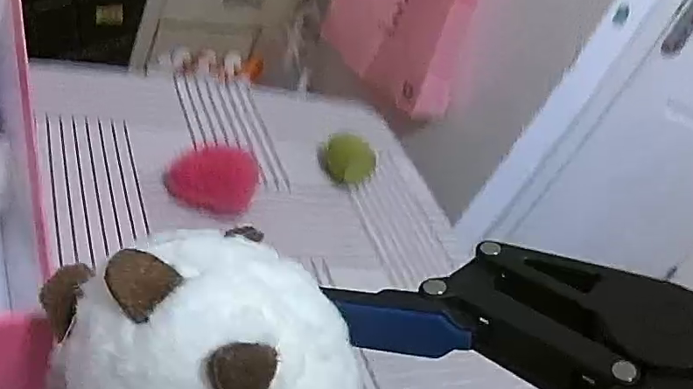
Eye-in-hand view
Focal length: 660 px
Question: Splitting the image down the middle, would the left piece hold less or more of the round white plush toy than the right piece?
Answer: More.

Question: If this photo were printed on thin paper and viewed from the front, which side would the red fuzzy heart be on, left or right?
Answer: Left.

Question: Going straight to the red fuzzy heart from the green ball, does the wrist move toward the image's right or left side?
Answer: Left.

Question: Suppose a lens blur is added that grows stronger with distance from the camera. Which of the green ball or the round white plush toy would be less blurred?
Answer: The round white plush toy.

Question: To line the round white plush toy up horizontally with the green ball in the image, which way should it slide, right or left?
Answer: Right.

Question: With equal real widths, which would appear wider in the image: the green ball or the round white plush toy?
Answer: The round white plush toy.

